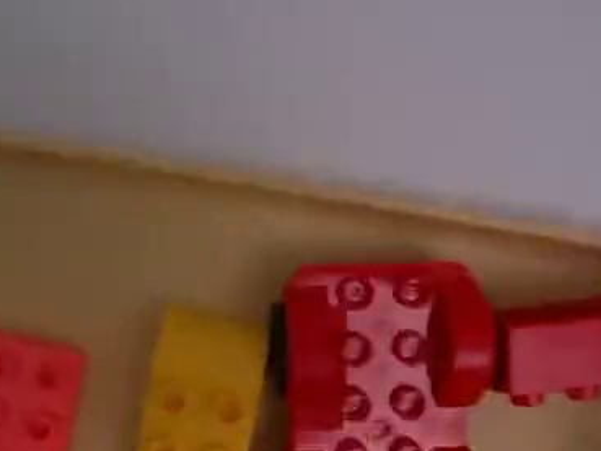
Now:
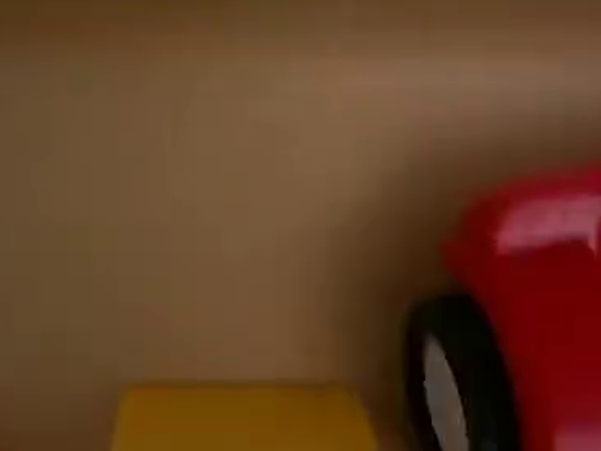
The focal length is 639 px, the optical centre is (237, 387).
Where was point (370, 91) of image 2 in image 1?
[258, 220]
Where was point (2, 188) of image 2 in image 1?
[109, 231]
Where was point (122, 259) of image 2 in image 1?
[152, 267]
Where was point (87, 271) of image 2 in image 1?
[136, 269]
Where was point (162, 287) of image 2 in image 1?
[165, 281]
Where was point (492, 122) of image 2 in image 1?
[305, 239]
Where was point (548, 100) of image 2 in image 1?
[327, 234]
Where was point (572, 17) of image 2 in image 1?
[334, 206]
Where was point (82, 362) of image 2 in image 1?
[126, 307]
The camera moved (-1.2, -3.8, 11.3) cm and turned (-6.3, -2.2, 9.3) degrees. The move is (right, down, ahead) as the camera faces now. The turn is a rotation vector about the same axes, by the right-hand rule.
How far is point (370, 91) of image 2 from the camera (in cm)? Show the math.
Match in image 1: (258, 220)
Lens distortion: small
With the camera's turn undone = (258, 220) rotated by (6.3, 2.2, -9.3) degrees = (250, 139)
Shift in x = 250 − 370 = -120 px
Pixels from centre = 250 − 237 = 13 px
Depth = (focal length × move right − pixels from centre × move ahead) / shift = (639 × (-1.2) − 13 × 11.3) / (-120) = (-766.8 − 146.9) / (-120) = -913.7 / (-120) = 7.6 cm
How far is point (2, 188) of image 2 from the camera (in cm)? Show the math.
Match in image 1: (109, 231)
Lens distortion: small
With the camera's turn undone = (109, 231) rotated by (6.3, 2.2, -9.3) degrees = (101, 178)
Shift in x = 101 − 2 = 99 px
Pixels from centre = 101 − 237 = -136 px
Depth = (focal length × move right − pixels from centre × move ahead) / shift = (639 × (-1.2) − (-136) × 11.3) / 99 = (-766.8 − (-1536.8)) / 99 = 770 / 99 = 7.8 cm
